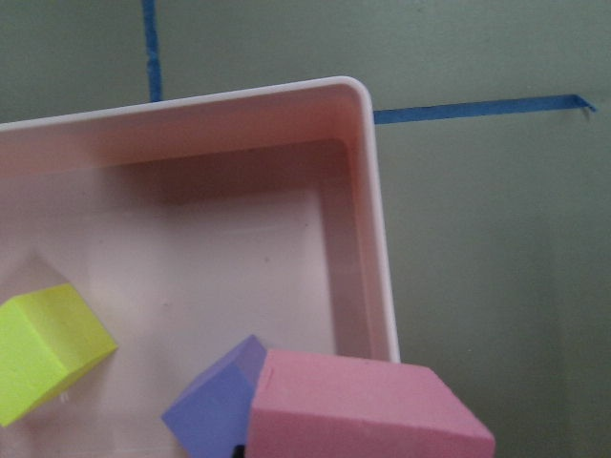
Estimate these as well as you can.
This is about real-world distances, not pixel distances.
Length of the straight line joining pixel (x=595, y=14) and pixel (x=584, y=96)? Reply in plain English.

Just about 2.3 inches.

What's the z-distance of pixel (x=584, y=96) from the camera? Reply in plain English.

Maybe 12.4 inches.

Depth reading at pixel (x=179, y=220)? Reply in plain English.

Maybe 13.4 inches.

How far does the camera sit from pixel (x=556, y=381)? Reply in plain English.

Maybe 12.5 inches.

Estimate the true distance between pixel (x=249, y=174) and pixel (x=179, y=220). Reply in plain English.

It comes to 2.6 inches.

